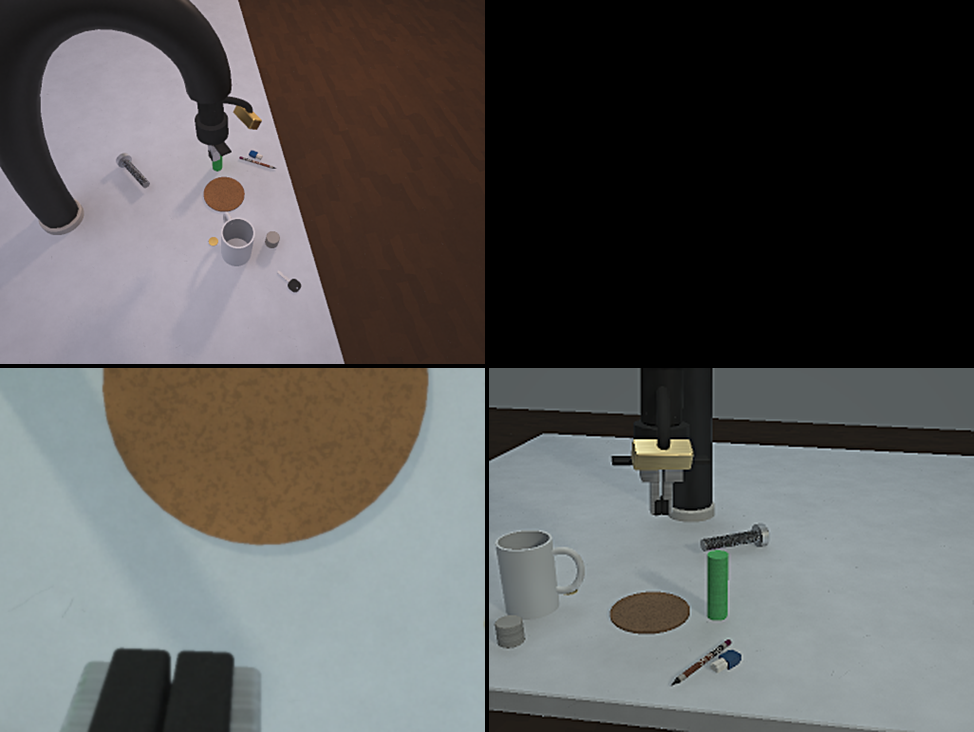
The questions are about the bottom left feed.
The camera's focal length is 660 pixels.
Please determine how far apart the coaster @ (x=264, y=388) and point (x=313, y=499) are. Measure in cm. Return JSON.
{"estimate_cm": 4.1}
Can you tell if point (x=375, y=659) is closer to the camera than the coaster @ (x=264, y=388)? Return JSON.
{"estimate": false}
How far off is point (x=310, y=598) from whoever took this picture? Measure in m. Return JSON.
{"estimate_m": 0.245}
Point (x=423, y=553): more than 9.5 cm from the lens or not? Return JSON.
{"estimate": true}
